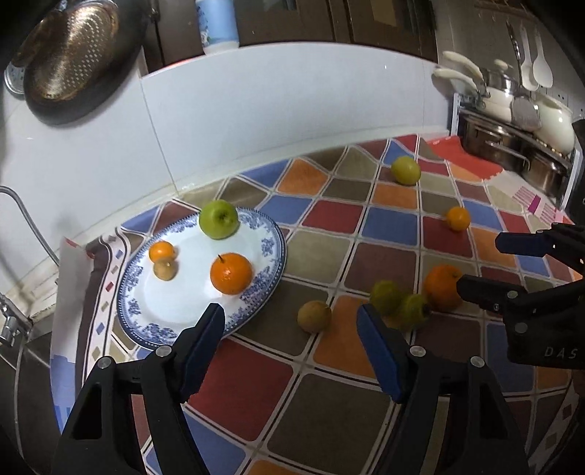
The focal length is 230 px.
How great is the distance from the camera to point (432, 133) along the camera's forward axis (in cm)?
45.6

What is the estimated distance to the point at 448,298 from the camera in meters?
0.147

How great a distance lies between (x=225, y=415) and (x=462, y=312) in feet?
0.719

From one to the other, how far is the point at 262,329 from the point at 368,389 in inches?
3.94

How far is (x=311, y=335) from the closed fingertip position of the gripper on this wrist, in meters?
0.058

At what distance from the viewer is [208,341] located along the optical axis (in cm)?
9.0

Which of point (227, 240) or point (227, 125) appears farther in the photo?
point (227, 125)

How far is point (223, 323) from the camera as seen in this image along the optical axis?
11.1 cm

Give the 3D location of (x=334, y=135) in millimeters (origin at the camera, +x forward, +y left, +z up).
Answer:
(384, -85, 215)

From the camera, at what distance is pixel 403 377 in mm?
62

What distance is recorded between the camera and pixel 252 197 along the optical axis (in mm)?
344

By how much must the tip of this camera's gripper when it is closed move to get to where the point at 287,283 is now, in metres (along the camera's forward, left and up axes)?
(0.086, 0.002, 0.000)

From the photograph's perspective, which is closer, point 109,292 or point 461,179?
point 109,292

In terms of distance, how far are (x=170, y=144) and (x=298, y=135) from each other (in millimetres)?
216

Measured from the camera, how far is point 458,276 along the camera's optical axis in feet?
0.487

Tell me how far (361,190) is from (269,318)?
244mm

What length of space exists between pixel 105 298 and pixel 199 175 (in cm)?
24.1

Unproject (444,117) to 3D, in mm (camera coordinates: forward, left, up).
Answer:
(454, -449, 380)

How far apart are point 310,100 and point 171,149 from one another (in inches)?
9.57

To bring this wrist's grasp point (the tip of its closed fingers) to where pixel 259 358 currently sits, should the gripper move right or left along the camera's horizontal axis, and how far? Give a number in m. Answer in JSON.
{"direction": "left", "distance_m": 0.024}

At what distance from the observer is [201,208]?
32.9cm

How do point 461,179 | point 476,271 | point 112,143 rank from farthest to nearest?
point 461,179 > point 112,143 > point 476,271

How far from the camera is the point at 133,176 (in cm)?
28.1

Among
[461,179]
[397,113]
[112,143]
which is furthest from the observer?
[397,113]

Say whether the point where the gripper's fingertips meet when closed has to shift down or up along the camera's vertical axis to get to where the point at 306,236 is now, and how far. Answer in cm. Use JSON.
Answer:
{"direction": "up", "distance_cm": 4.8}

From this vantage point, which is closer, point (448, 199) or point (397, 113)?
point (448, 199)

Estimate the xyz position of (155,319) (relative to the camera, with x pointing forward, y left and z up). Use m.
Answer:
(0.194, 0.139, -0.074)
